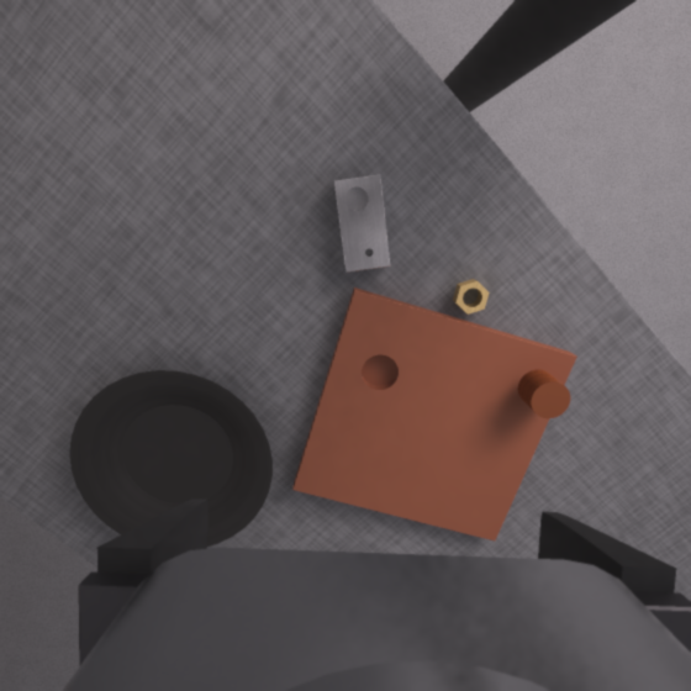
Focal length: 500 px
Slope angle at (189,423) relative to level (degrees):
0
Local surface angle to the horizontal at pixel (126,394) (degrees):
27
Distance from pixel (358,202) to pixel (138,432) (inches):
11
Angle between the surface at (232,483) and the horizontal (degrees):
22
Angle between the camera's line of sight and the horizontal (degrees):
74
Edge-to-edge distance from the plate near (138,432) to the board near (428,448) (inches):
1
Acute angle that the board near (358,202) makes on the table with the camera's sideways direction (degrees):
82
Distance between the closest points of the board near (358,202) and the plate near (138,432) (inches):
6
